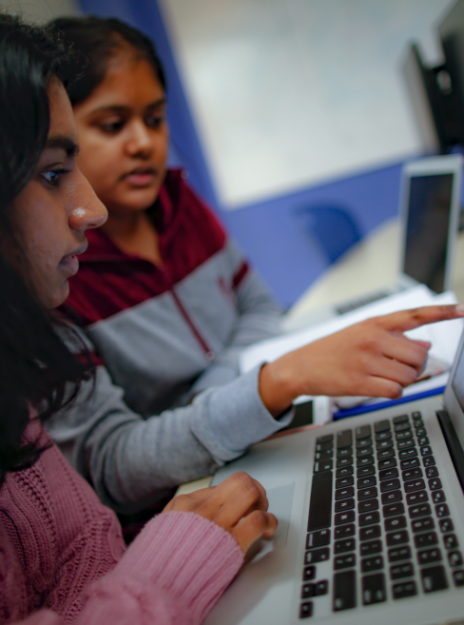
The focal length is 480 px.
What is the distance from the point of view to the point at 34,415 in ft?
1.97

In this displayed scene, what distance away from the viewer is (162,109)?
3.22ft

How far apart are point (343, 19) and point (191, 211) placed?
2001 mm

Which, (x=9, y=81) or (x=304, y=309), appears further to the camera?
(x=304, y=309)

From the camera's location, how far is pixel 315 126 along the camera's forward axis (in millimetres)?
2754

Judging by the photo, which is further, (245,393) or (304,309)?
(304,309)

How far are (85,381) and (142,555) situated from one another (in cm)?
31

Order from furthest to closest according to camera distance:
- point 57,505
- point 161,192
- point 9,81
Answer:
point 161,192 → point 57,505 → point 9,81

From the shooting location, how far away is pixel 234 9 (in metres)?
2.62

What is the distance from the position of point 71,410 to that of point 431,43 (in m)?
2.69

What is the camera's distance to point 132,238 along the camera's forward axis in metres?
1.04

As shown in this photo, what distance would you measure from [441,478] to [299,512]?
14 centimetres

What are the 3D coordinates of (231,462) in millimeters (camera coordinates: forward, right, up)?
(652, -1, -202)

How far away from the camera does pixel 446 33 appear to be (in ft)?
3.32

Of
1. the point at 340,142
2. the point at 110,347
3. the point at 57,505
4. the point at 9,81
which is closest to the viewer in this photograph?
the point at 9,81

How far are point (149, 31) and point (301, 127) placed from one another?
0.99 metres

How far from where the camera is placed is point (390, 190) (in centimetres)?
282

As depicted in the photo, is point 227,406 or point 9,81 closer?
point 9,81

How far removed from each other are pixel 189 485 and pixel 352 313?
0.50 m

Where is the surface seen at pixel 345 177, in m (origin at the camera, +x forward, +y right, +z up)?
(2.83, 0.66, 0.79)

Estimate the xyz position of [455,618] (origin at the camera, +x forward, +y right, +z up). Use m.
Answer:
(0.32, 0.15, -0.20)

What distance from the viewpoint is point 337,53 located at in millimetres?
2621

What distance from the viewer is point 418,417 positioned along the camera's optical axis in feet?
1.86
